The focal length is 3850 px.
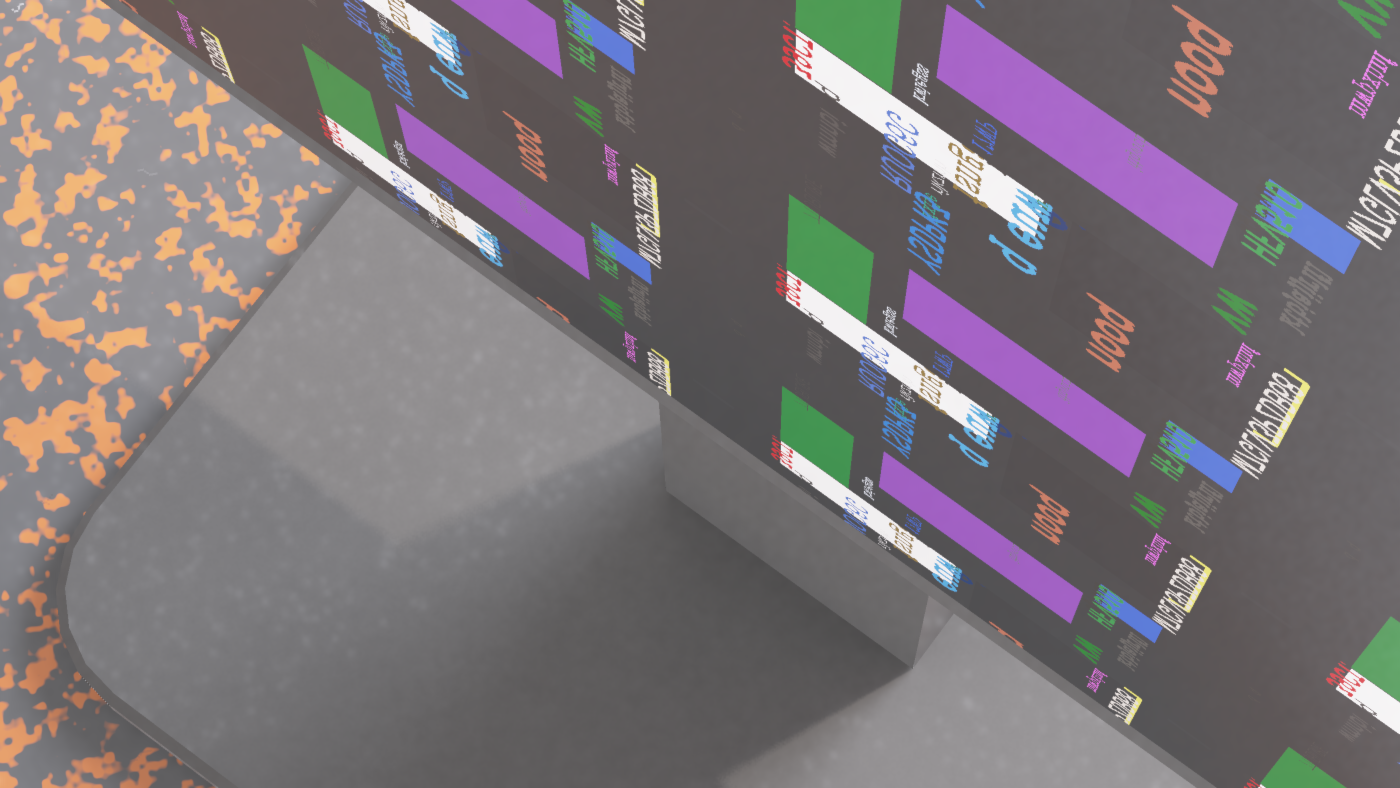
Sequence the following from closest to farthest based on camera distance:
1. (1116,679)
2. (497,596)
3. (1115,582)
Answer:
(1115,582)
(1116,679)
(497,596)

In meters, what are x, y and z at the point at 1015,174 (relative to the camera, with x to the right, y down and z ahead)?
(0.032, -0.022, 0.386)

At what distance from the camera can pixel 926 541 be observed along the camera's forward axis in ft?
1.796

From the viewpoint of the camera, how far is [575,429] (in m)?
0.698

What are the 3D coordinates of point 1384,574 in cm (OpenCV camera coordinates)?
(7.5, 2.0, 41.9)

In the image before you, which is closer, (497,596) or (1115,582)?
(1115,582)

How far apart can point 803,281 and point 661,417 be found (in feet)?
0.571

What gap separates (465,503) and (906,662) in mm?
85

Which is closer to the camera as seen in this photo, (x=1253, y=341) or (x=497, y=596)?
(x=1253, y=341)

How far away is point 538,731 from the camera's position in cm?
68.3

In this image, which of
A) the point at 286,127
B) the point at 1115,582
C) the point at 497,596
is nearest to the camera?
the point at 1115,582

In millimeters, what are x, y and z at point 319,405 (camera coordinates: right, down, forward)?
(-69, 2, 700)

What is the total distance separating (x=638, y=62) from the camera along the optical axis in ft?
1.440

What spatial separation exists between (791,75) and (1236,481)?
0.069 meters

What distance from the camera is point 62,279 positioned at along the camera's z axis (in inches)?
28.23

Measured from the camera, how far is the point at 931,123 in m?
0.390

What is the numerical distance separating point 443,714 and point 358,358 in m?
0.068

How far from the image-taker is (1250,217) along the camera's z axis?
35.3cm

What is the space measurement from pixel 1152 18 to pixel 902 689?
367mm

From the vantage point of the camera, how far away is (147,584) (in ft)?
2.268

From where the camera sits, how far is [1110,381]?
1.392ft

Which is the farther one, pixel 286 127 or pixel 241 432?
pixel 241 432

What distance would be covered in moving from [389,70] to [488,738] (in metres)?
0.195
